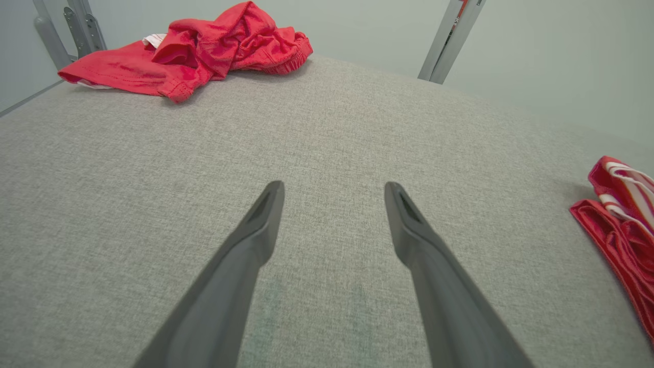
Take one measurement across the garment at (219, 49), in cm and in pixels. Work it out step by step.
Physical span ~ 22.5 cm
Opposite edges: (90, 84), (294, 30)
Span in pixels = sqrt((294 - 90)**2 + (84 - 30)**2) = 211 px
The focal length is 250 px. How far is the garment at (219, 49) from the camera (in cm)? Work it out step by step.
Distance = focal length * physical span / span in pixels = 250 * 22.5 / 211 = 26.7 cm
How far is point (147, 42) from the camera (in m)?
0.282
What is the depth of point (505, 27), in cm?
59.3
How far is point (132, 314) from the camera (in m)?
0.122
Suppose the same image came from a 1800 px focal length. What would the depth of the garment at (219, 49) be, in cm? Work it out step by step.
Distance = focal length * physical span / span in pixels = 1800 * 22.5 / 211 = 191.9 cm
